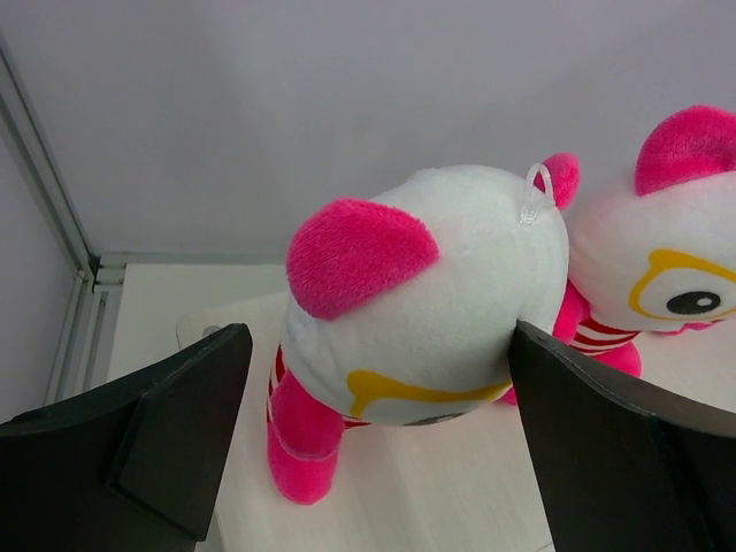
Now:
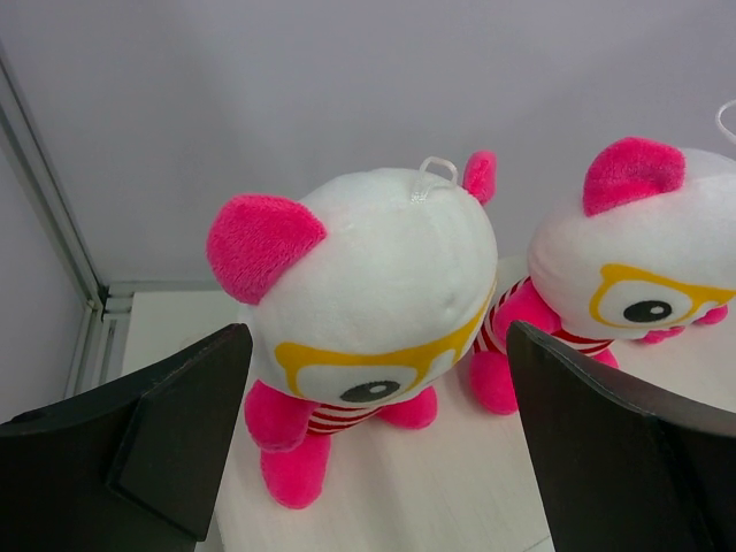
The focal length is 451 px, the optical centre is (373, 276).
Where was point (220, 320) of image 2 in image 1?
[215, 295]
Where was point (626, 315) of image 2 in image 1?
[669, 306]
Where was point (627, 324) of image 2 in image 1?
[668, 316]
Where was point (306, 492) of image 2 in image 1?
[315, 488]
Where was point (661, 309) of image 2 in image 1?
[709, 301]
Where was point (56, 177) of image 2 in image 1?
[44, 139]
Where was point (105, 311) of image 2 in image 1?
[96, 282]
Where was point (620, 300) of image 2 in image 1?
[665, 290]
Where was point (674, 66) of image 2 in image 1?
[701, 43]
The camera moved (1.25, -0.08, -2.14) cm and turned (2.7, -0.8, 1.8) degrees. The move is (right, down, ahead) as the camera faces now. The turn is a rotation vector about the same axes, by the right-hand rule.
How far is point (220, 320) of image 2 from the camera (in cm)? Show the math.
Same point in image 1: (215, 295)
Lens distortion: small
With the camera's turn undone = (215, 295) rotated by (-2.7, 0.8, -1.8) degrees = (223, 321)
Disparity in x = 223 − 220 = 3 px, too small to triangulate
Depth by eye ≈ 70.4 cm
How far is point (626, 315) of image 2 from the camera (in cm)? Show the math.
Same point in image 1: (669, 306)
Lens distortion: small
With the camera's turn undone = (669, 306) rotated by (-2.7, 0.8, -1.8) degrees = (680, 318)
Disparity in x = 680 − 626 = 54 px
Pixels from centre = 680 − 373 = 307 px
Depth = (focal length × move right − pixels from centre × move ahead) / disparity = (451 × 1.25 − 307 × (-2.14)) / 54 = (563.75 − (-656.98)) / 54 = 1220.73 / 54 = 22.6 cm
